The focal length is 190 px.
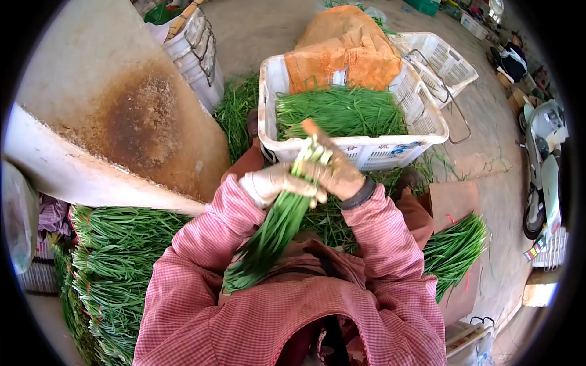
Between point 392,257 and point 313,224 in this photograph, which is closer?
point 392,257

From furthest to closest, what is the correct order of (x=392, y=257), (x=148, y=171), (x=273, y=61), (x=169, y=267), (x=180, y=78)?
(x=273, y=61) > (x=180, y=78) > (x=148, y=171) > (x=392, y=257) > (x=169, y=267)

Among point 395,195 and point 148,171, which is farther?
point 395,195

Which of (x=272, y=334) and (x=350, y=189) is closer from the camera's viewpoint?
(x=272, y=334)

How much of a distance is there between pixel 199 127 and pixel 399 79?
2.973 feet

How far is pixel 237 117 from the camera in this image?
88.3 centimetres

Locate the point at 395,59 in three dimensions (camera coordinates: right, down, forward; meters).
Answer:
(0.478, -0.556, 0.585)

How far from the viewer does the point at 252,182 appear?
0.273 metres

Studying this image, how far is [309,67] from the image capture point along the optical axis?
2.284 ft

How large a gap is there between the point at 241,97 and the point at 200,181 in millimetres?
606

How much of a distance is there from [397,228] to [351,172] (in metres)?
0.116

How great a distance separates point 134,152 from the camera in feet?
0.886

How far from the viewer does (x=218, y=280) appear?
278 mm

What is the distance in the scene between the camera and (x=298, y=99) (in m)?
0.790

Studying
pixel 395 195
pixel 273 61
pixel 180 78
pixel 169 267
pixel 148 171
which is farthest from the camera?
pixel 395 195

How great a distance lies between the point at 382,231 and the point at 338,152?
0.440 ft

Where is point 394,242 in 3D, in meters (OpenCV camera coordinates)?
(0.162, 0.088, 0.242)

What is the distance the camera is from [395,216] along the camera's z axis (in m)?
0.248

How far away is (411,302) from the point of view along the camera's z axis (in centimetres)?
19.9

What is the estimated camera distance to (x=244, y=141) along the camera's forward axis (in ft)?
2.999

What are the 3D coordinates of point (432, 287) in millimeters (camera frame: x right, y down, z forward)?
(237, 169, 203)

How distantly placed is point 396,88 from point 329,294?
0.965 m

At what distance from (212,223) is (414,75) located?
2.970ft
